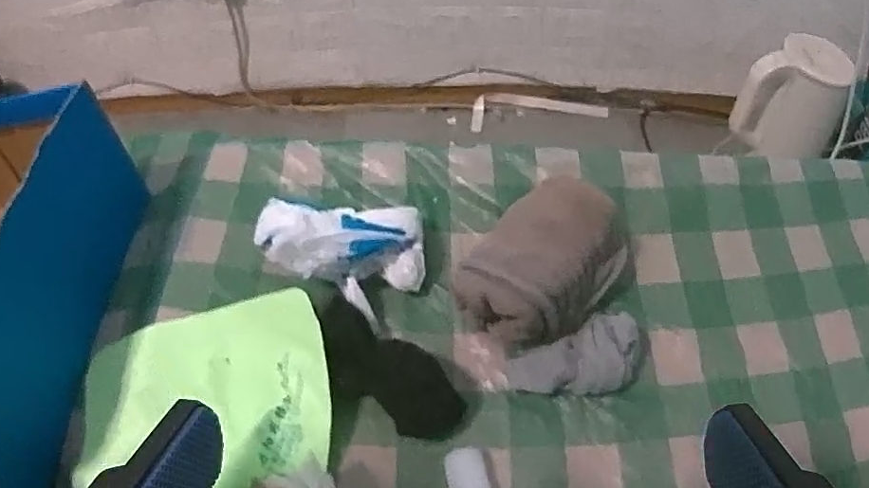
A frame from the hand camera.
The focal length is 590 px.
Operator: Which way should the camera pan to push the kettle further from the centre of the view, right or left?
(a) left (b) right
Robot: a
Operator: If this photo were rotated 180 degrees, which would then sit nearer the bottom edge, the kettle or the grey rag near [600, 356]?
(a) the kettle (b) the grey rag
Robot: a
Operator: Would a line sliding down from the top of the photo reach the kettle before the grey rag?
(a) yes (b) no
Robot: a
Operator: If the image were mirrored left-to-right, which side would the grey rag be on relative to the kettle, right or left?
(a) right (b) left
Robot: a
Operator: Sliding the green cloth near [251, 360] straight sideways out of the frame, which way is the shorter trip, right or left?
(a) left (b) right
Robot: a
Operator: Using a depth slice that isolates whichever of the kettle and the grey rag is nearer, would the slice contain the grey rag?
(a) yes (b) no
Robot: a
